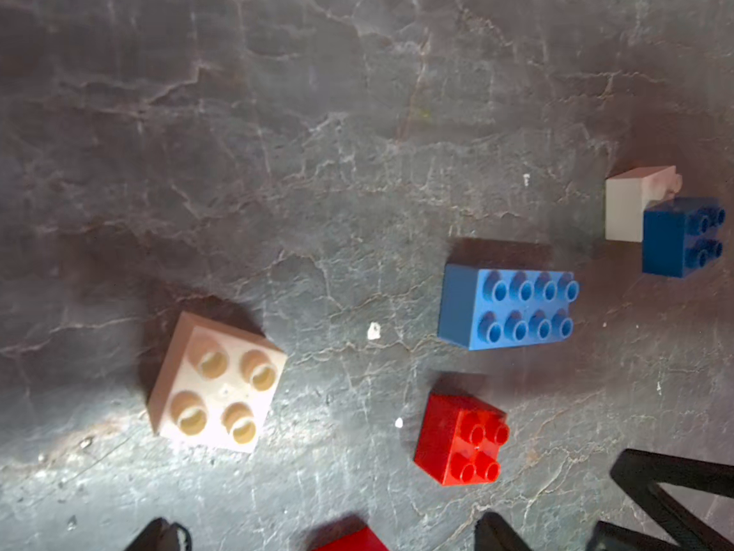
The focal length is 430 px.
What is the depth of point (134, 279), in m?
0.129
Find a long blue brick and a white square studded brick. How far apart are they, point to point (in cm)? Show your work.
Long blue brick: at (502, 307), depth ≈ 18.2 cm
White square studded brick: at (212, 395), depth ≈ 12.6 cm
Offset in the image plane ≈ 11.0 cm
Depth offset = 18.2 − 12.6 = 5.6 cm
Distance = √(offset in the image plane² + depth offset²) = √(11.0² + 5.6²) = 12.3 cm
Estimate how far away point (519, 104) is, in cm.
19.4
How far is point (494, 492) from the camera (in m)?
0.233
